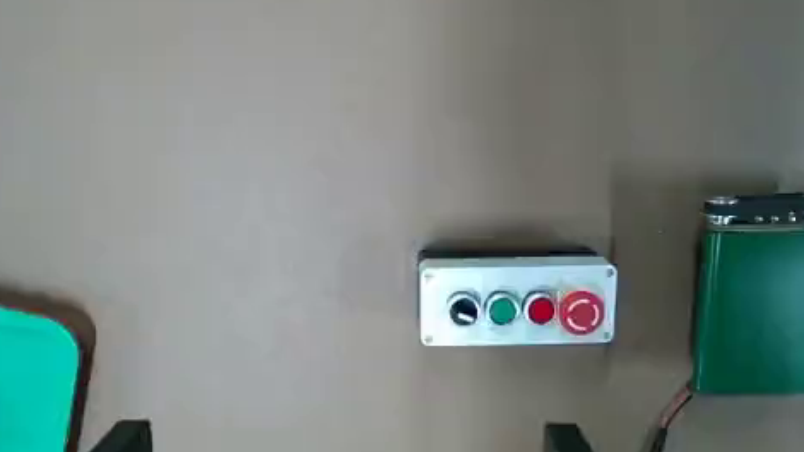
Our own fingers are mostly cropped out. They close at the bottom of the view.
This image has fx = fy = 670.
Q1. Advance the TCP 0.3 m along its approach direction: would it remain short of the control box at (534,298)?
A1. yes

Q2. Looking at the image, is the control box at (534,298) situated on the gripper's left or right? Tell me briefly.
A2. Right, that's it.

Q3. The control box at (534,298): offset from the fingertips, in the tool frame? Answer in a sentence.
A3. Go 0.127 m right, 0.070 m down and 0.409 m forward.

